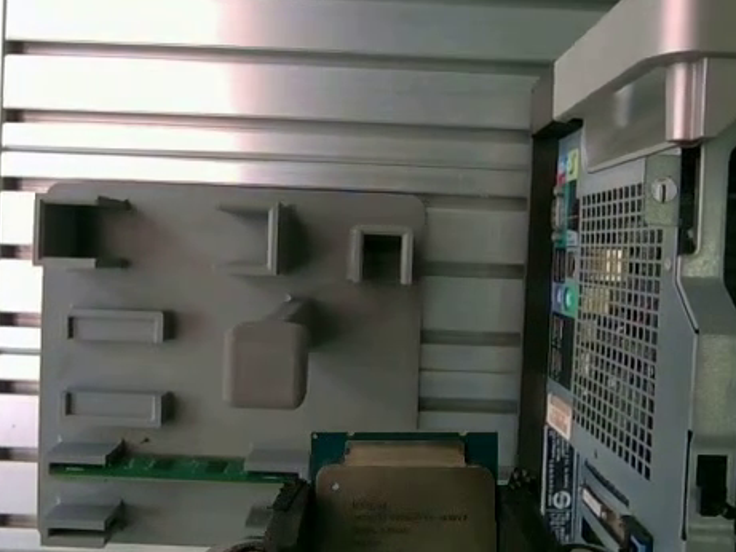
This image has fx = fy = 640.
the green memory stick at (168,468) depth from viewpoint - 348 mm
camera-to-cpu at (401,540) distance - 151 mm
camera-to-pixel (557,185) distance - 340 mm
